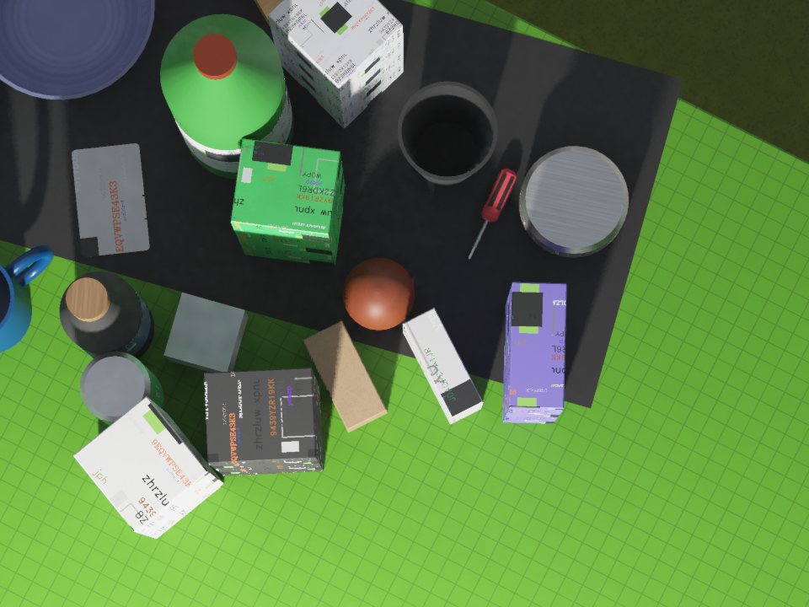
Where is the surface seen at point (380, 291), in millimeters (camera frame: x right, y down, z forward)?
(-19, -9, 2432)

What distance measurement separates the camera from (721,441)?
2.477 metres

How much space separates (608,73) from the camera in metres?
2.506

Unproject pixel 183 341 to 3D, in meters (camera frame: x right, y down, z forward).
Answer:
(-0.171, 0.029, 2.434)

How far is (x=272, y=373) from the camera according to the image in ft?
7.478

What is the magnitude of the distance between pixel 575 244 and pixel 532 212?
0.137 feet

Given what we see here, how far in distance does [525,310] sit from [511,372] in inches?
1.83

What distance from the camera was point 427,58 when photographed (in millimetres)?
2507

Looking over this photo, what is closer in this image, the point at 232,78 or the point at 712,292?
the point at 232,78

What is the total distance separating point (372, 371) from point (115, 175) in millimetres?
256

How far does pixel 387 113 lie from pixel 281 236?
21.2 cm

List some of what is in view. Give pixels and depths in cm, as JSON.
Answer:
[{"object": "card", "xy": [110, 200], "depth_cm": 249.5}, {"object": "can", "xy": [117, 385], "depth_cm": 234.7}]

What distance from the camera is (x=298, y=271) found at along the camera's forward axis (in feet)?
8.170

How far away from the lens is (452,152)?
2.495 m

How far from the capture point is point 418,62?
8.224 ft

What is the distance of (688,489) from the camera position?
97.35 inches

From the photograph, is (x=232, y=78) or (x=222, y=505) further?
(x=222, y=505)
